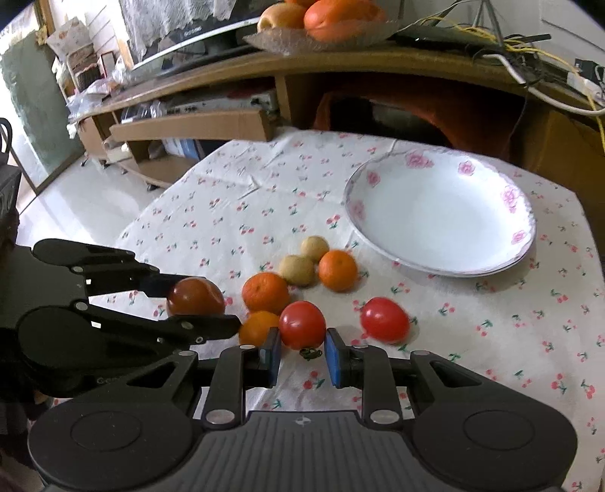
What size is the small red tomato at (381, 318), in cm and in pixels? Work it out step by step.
Physical size ≈ 3.5 cm
Endpoints: (362, 307), (407, 334)
Apparent size = √((407 - 362)² + (334 - 307)²) = 52 px
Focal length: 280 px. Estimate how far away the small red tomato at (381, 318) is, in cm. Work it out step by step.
Distance from the camera = focal length · physical size / apparent size = 280 · 3.5 / 52 = 18.8 cm
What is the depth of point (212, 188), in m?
0.36
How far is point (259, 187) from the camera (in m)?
0.34
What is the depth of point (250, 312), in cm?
22.5
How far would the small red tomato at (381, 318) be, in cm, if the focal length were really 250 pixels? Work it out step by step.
Distance from the camera = focal length · physical size / apparent size = 250 · 3.5 / 52 = 16.8 cm
